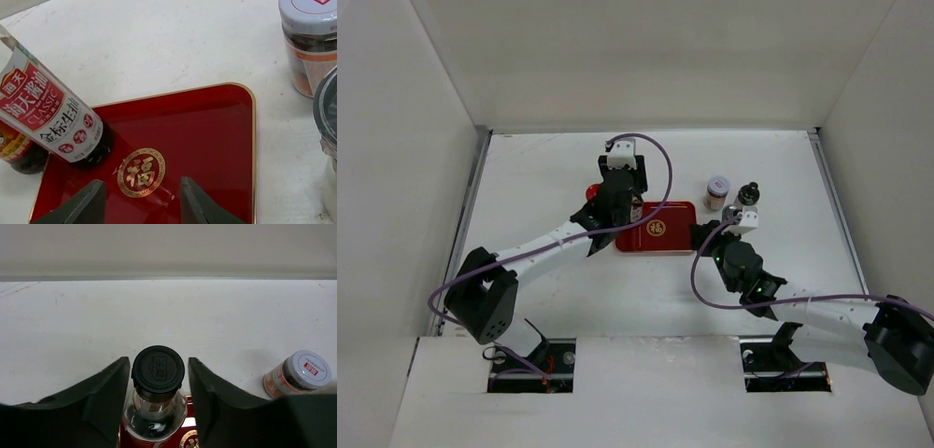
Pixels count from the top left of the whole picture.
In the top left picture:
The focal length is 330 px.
The fingertips would come level with the tall slim black-capped bottle at pixel (27, 99) after a forward move of 4.8in.
To reach the grey-capped shaker at pixel (328, 12), the hand has to go right.
Counting only the direction the gripper points, the grey-capped shaker at pixel (328, 12) is ahead of the jaw tips by 4.8in.
